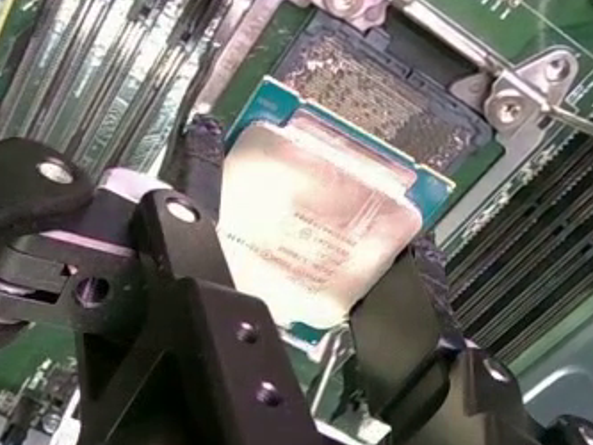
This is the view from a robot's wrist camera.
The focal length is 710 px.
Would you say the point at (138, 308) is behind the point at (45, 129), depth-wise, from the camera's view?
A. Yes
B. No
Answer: B
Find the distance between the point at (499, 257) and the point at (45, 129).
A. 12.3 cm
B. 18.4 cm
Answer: A
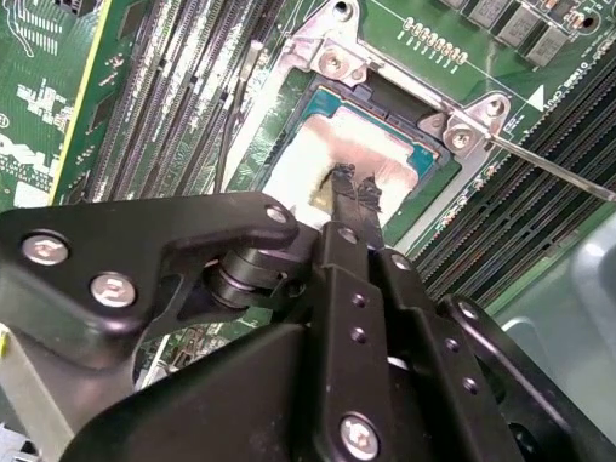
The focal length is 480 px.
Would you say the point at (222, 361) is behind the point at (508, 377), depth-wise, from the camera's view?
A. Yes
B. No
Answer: B
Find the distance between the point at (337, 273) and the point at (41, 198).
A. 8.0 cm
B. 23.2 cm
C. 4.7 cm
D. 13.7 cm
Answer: D
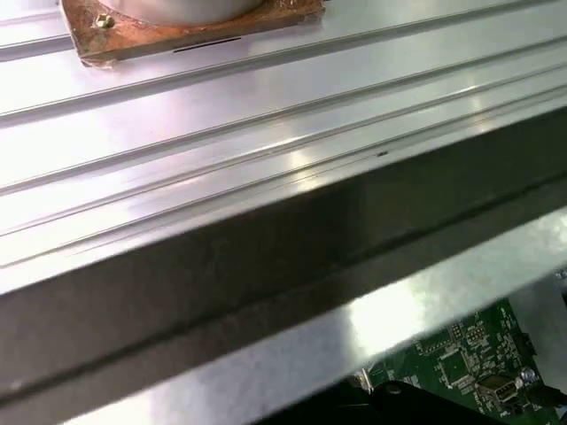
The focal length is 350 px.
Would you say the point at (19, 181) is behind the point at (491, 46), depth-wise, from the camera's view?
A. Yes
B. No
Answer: B
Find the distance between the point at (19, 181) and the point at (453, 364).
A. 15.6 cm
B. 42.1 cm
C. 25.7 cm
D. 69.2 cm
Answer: C
